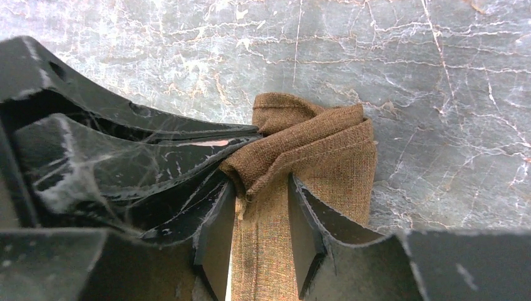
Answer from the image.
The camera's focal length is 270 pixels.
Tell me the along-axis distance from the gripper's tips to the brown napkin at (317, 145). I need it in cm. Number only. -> 1.3
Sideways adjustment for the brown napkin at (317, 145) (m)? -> right by 0.030
